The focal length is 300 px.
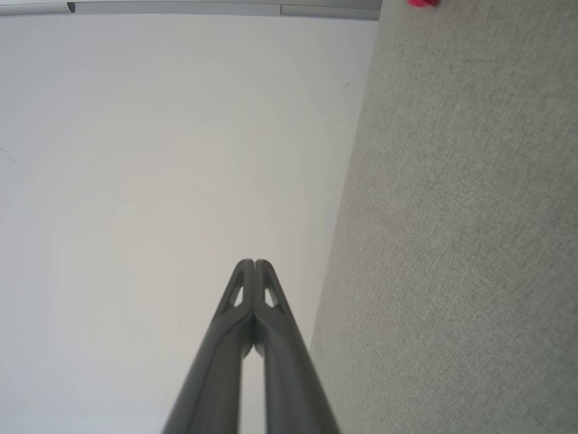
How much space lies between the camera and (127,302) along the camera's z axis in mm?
596

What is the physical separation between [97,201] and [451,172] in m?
0.56

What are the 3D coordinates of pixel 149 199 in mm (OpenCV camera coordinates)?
(-263, -33, 535)

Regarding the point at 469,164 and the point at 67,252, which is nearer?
the point at 469,164

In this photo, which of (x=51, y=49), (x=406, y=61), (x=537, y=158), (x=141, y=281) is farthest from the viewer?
(x=141, y=281)

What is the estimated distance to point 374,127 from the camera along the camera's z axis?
0.31m

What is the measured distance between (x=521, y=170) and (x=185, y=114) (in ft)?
1.58

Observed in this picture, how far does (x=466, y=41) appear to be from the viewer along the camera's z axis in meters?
0.18

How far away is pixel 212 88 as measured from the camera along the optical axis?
0.49 m

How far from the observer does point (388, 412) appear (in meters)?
0.27

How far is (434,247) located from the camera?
8.17 inches

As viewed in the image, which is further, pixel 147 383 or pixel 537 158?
pixel 147 383

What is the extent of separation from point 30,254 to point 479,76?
2.380ft

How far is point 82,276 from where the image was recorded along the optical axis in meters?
0.56

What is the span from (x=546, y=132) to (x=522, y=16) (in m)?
0.06

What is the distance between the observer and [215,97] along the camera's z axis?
500mm

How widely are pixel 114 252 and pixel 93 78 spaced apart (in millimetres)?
322

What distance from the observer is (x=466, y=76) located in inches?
7.17

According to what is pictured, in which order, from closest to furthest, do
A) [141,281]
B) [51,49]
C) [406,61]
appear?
1. [406,61]
2. [51,49]
3. [141,281]

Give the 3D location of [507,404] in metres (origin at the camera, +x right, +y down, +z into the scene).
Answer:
(0.107, 0.092, 0.154)

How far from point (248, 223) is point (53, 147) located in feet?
1.24

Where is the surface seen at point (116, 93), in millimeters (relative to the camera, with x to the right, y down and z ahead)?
(-289, -208, 464)

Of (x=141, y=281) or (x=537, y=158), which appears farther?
(x=141, y=281)
